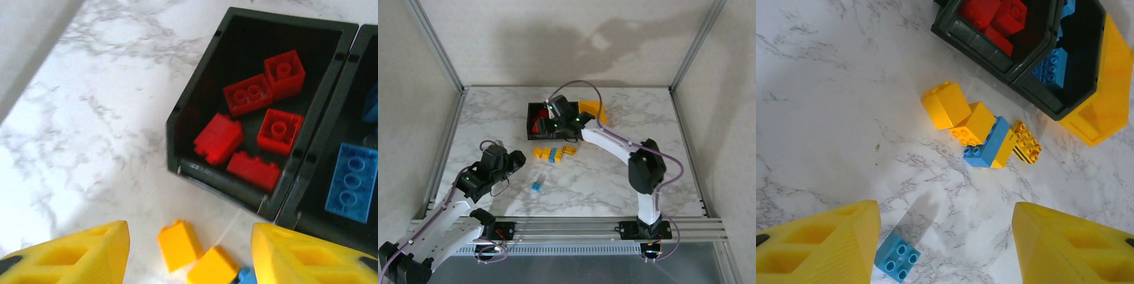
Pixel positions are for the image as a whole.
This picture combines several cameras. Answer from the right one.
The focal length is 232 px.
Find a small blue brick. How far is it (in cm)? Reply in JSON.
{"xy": [897, 257], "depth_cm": 21.2}
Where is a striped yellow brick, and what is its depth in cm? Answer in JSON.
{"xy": [1026, 142], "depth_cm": 31.9}
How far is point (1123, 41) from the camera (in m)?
0.391
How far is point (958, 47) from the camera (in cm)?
25.5
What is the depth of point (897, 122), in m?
0.238
